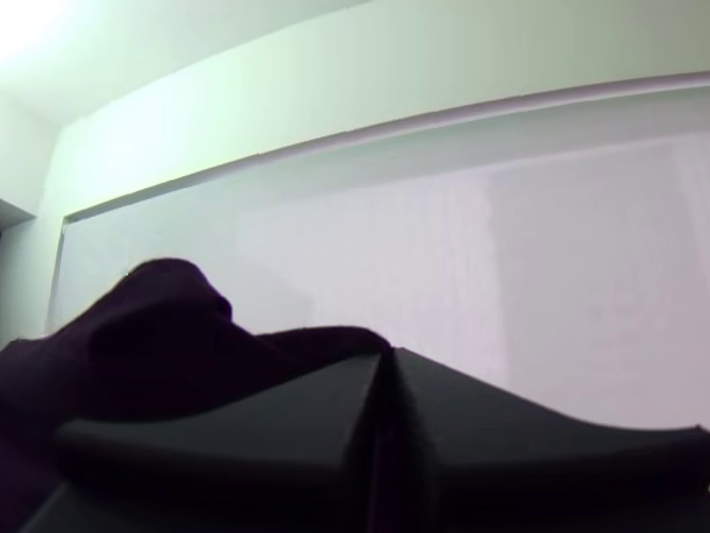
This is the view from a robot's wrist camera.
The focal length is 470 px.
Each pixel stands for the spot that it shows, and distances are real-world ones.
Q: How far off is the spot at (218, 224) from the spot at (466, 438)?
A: A string stretched from the spot at (466, 438) to the spot at (218, 224) would measure 103.1 cm.
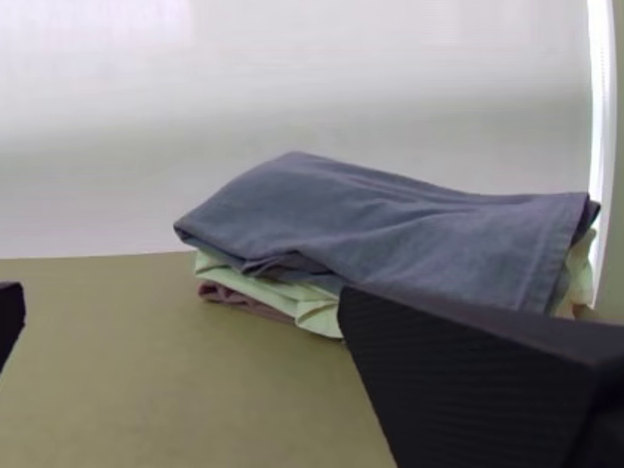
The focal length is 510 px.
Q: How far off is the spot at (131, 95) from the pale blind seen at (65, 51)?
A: A string stretched from the pale blind seen at (65, 51) to the spot at (131, 95) would measure 10.4 cm.
